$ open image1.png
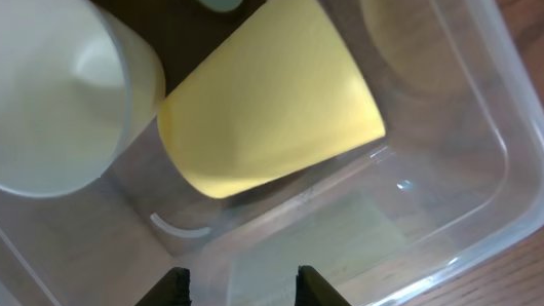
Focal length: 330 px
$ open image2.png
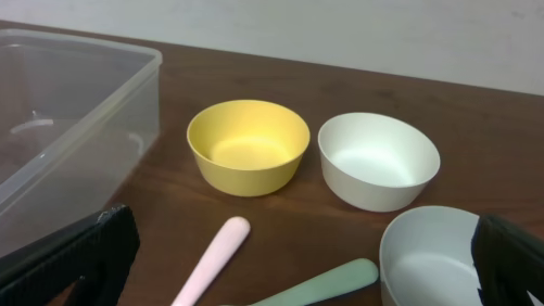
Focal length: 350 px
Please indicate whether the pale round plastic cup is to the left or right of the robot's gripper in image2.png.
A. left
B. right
B. right
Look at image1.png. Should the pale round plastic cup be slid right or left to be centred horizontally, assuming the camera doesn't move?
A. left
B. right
B. right
